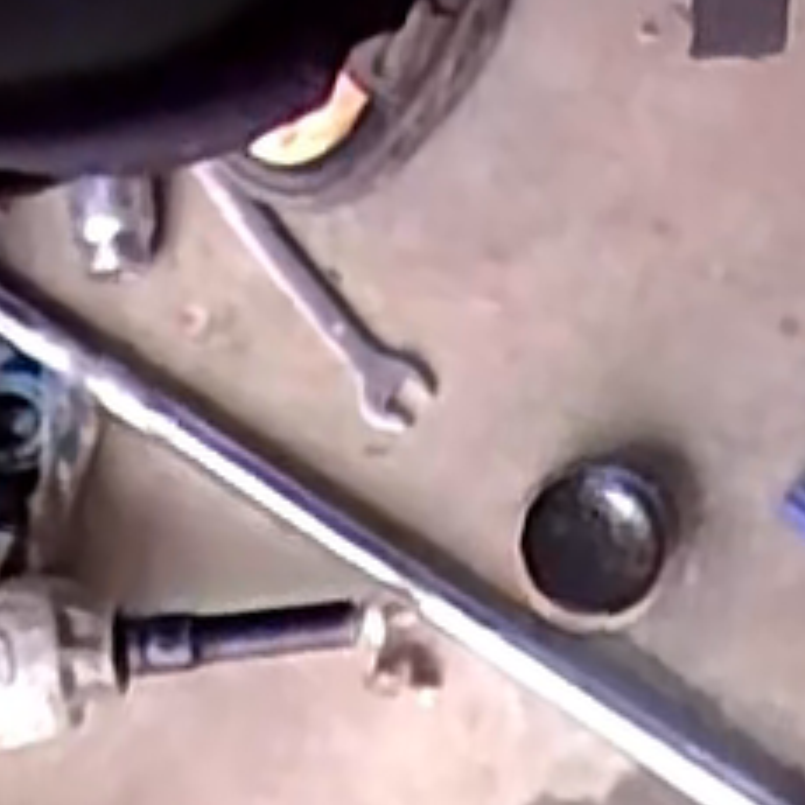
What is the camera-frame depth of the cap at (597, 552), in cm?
78.8
